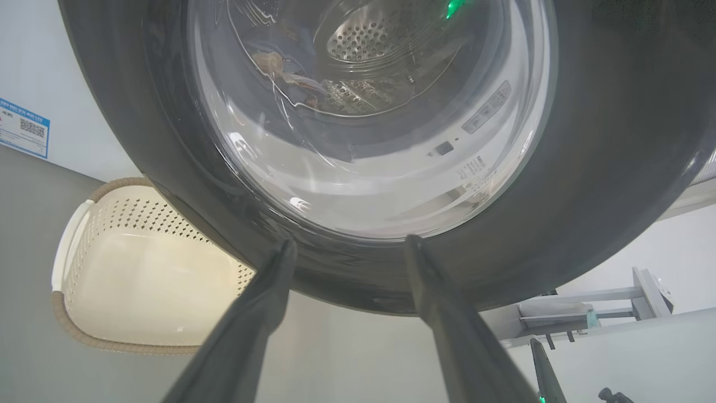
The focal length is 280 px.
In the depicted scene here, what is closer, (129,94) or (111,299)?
(129,94)

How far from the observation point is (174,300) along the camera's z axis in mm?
458

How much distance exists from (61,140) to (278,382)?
0.513 meters

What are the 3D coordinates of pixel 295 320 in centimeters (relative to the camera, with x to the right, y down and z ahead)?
(-13.8, 27.6, 59.6)

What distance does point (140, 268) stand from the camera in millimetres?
439

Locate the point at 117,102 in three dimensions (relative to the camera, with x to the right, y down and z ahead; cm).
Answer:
(-20.6, -8.0, 22.5)

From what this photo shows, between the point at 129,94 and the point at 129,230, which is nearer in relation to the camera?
the point at 129,94

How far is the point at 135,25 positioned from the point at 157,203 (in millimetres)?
278

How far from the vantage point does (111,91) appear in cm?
22.0

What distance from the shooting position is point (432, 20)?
24.3 cm

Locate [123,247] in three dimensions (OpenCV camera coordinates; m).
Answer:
(-0.374, 0.084, 0.422)

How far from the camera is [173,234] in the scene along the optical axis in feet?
1.519

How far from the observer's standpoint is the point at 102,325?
0.374 metres

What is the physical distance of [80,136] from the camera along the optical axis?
31.3cm

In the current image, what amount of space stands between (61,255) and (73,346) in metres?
0.162

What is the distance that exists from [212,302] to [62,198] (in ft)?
0.945

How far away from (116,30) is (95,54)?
28 millimetres

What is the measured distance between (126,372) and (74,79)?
1.292 feet

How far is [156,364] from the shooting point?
1.317 feet

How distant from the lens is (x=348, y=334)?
67.4 centimetres
